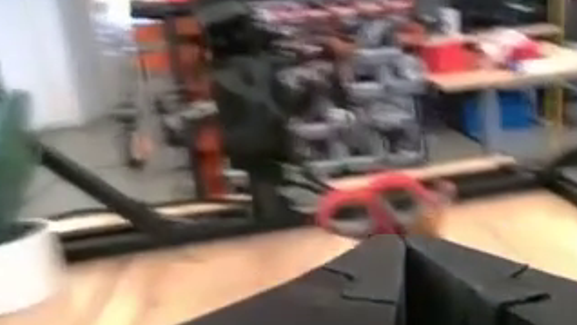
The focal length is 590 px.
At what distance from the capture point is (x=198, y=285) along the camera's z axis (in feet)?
2.050

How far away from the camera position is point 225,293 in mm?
600

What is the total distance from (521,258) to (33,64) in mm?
4968

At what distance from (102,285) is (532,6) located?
424.1 centimetres

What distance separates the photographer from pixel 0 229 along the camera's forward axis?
0.655 meters

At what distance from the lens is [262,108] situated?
537 millimetres

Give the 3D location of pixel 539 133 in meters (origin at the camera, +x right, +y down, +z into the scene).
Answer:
(1.658, -0.191, 3.738)

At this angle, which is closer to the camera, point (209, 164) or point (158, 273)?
point (158, 273)

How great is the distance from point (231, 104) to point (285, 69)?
7.0 cm

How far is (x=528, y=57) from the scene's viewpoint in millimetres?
2388

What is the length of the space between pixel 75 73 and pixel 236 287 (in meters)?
4.671

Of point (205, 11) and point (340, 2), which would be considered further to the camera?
point (340, 2)

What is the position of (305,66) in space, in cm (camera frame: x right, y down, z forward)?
(1.9, -9.8, 59.9)

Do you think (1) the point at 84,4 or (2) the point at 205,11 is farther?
(1) the point at 84,4

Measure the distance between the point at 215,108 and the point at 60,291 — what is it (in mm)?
279

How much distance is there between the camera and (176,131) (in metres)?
0.591

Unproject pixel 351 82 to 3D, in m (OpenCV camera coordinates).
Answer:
(0.245, -0.306, 2.244)

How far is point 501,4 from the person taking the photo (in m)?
4.228

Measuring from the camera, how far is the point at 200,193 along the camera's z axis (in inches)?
105.22

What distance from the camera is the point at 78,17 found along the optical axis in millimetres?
4831

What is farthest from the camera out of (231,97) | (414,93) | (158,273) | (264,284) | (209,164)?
(209,164)

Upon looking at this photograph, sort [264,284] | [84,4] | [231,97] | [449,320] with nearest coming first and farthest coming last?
[449,320] < [231,97] < [264,284] < [84,4]

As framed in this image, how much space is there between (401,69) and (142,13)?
1196 mm
